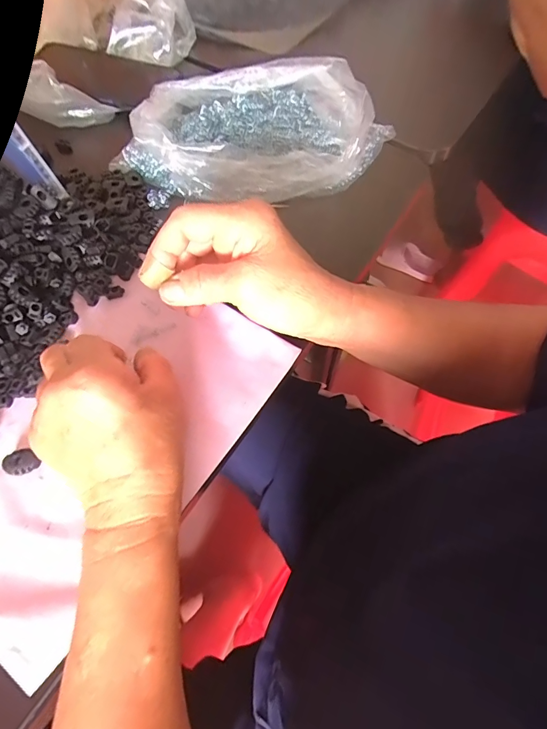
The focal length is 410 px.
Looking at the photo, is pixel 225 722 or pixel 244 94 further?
pixel 225 722

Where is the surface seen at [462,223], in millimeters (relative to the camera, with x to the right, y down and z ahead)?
(442, -329, 952)

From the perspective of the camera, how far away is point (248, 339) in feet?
1.039

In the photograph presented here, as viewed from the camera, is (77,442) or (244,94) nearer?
(77,442)

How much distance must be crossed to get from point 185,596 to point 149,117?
0.832m

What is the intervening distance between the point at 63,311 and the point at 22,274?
0.137 feet

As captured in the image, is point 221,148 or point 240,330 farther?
point 221,148

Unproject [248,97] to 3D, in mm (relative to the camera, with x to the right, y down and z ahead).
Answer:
(-25, -265, 404)

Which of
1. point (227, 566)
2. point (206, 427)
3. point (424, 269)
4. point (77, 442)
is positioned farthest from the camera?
point (424, 269)

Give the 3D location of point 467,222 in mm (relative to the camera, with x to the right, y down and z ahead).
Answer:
(453, -332, 949)

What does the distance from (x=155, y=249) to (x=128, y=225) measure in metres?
0.137

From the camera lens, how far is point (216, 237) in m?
0.248

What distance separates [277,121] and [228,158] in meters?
0.080

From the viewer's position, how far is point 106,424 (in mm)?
217

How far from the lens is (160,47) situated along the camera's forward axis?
46.1 centimetres

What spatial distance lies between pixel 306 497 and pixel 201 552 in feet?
1.685

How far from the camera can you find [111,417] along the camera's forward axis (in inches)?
8.54

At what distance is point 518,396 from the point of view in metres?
0.336

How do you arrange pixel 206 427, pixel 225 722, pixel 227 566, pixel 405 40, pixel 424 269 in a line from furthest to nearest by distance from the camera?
pixel 424 269 → pixel 227 566 → pixel 405 40 → pixel 225 722 → pixel 206 427

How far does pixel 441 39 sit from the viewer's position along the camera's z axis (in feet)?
2.170

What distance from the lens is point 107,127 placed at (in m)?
0.447

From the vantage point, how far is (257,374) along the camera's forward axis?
1.003ft

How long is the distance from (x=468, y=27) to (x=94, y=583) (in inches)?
31.69
